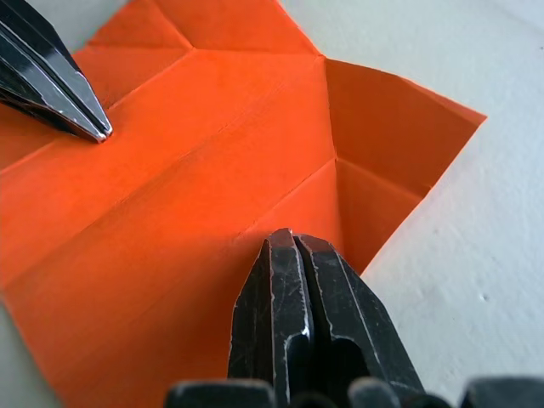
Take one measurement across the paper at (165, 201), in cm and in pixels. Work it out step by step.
True span ≈ 14.2 cm
Endpoints: (16, 323), (338, 62)
Span in pixels = √((338 − 16)² + (323 − 62)²) = 414 px
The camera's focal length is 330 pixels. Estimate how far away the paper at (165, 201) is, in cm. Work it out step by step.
Distance from the camera = focal length × true span ÷ span in pixels = 330 × 14.2 ÷ 414 = 11.3 cm
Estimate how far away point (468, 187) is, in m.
0.113
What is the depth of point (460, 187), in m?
0.113
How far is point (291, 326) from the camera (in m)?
0.058
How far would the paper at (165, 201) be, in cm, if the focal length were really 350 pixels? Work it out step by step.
Distance from the camera = focal length × true span ÷ span in pixels = 350 × 14.2 ÷ 414 = 12.0 cm
